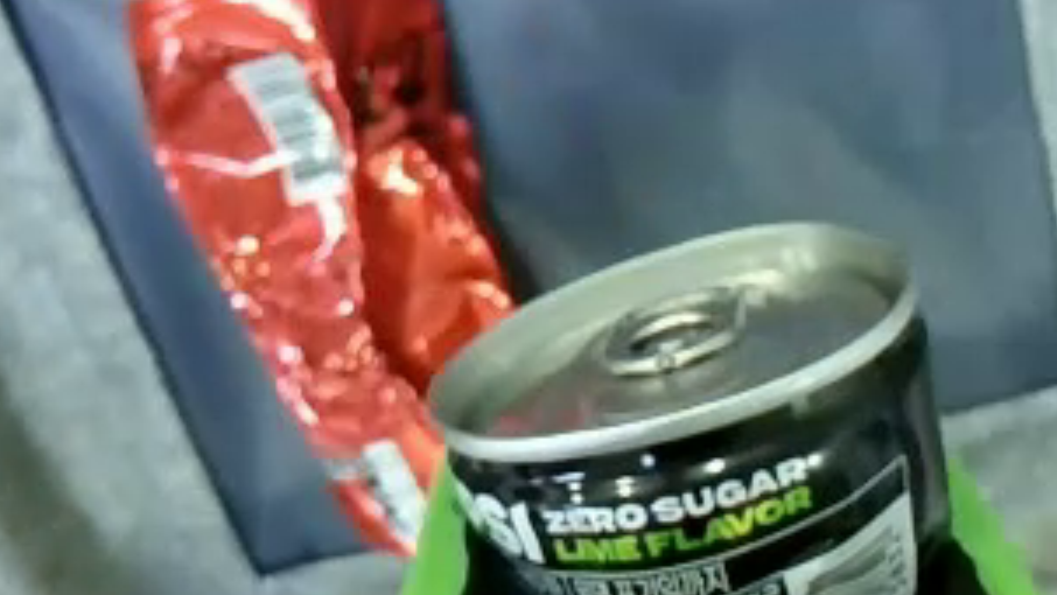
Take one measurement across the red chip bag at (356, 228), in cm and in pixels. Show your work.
Real size ~ 5.3 cm
Opposite edges: (212, 265), (480, 198)
Apparent size = sqrt((480 - 212)**2 + (265 - 198)**2) = 276 px
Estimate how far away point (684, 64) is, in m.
0.26
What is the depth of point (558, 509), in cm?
11.0
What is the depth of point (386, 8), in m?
0.23
